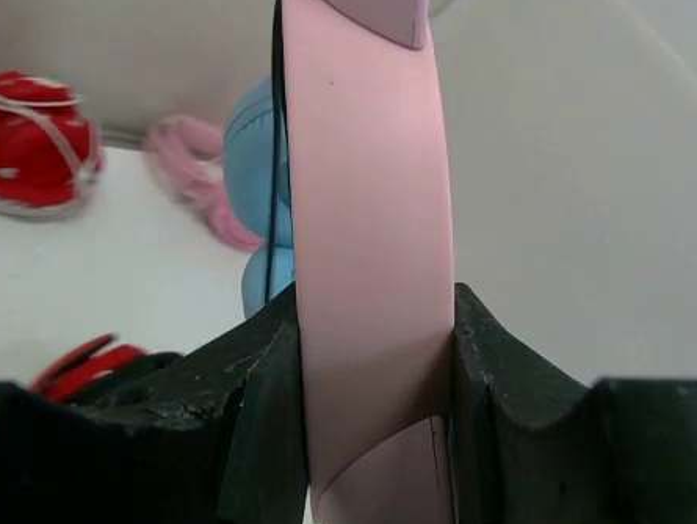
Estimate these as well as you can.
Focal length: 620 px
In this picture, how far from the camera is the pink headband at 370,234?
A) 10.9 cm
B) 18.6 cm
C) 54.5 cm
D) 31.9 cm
A) 10.9 cm
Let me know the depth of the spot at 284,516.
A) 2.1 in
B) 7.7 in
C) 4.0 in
C) 4.0 in
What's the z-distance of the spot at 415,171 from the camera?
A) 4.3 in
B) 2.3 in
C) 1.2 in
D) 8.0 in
A) 4.3 in
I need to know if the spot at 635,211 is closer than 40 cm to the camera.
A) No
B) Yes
A) No
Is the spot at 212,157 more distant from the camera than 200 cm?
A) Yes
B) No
B) No
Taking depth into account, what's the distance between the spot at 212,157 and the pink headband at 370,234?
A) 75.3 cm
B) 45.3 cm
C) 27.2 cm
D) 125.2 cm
A) 75.3 cm
